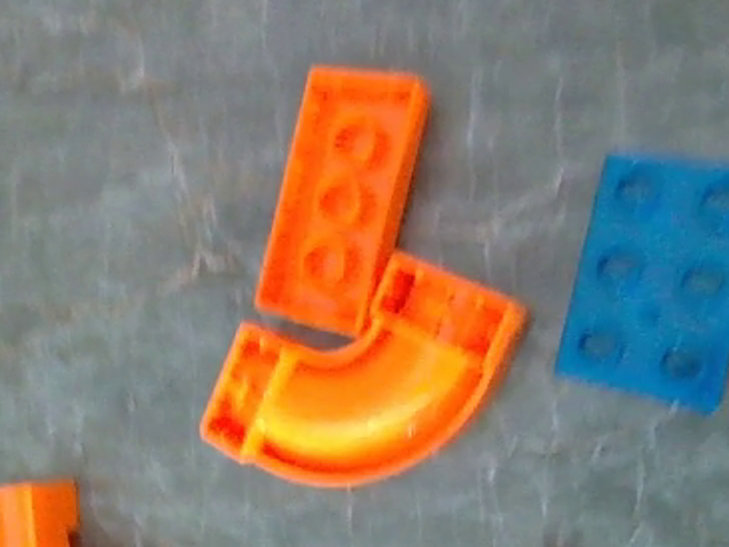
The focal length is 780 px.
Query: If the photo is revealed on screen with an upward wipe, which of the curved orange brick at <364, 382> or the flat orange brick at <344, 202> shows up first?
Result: The curved orange brick.
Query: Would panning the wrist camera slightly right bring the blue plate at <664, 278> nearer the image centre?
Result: Yes.
